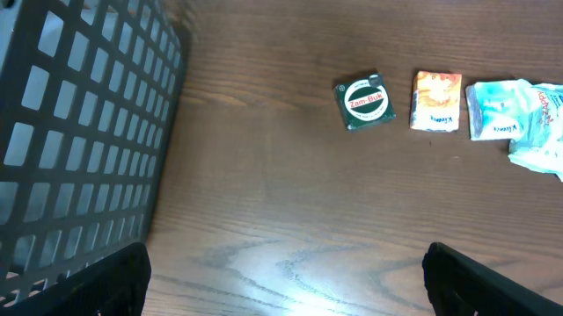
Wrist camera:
please estimate depth for pixel (463, 304)
Use cm. A rough figure will do. 7 centimeters
Does pixel (243, 118) appear closer to the camera than pixel (130, 233) in this picture? Answer yes or no. no
Can you estimate how far pixel (243, 118) is from pixel (130, 233)? Use cm. A rough figure will do. 20 centimeters
how far is pixel (327, 92) from pixel (463, 304) in real life
Use cm. A rough figure will do. 36 centimeters
What is the distance between the camera and pixel (228, 151)? Use cm. A rough figure will do. 40 centimeters
Now find how far pixel (228, 151) is from pixel (536, 133). Use cm. A rough figure will do. 39 centimeters
